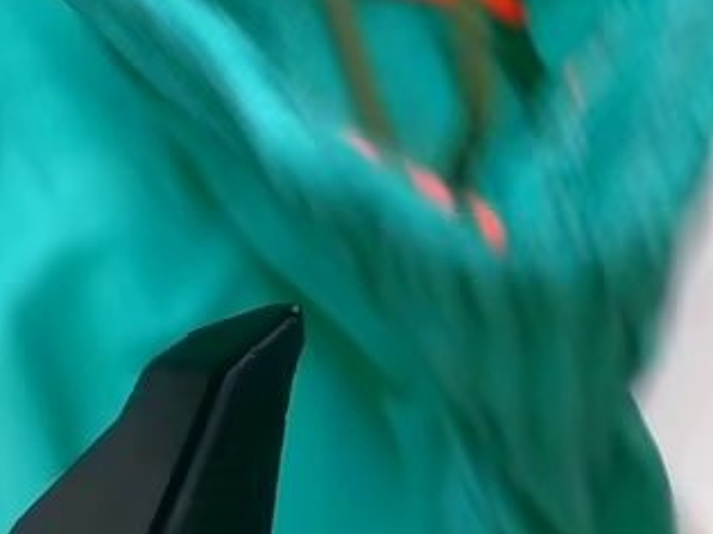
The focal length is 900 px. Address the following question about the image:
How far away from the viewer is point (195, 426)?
0.075 meters

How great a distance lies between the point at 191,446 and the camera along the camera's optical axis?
0.073 m

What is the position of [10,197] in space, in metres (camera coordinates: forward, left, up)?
(0.171, 0.063, 0.013)

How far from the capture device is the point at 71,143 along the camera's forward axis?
17.2cm

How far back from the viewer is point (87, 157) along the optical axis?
6.76 inches

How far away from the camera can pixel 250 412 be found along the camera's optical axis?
0.085 metres

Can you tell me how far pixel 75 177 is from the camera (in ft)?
0.563

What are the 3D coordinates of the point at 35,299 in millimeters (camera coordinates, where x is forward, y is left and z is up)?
(168, 57, -6)

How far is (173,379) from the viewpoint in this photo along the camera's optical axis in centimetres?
8.0

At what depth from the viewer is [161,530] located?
0.067 meters

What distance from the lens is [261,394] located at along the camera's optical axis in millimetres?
88
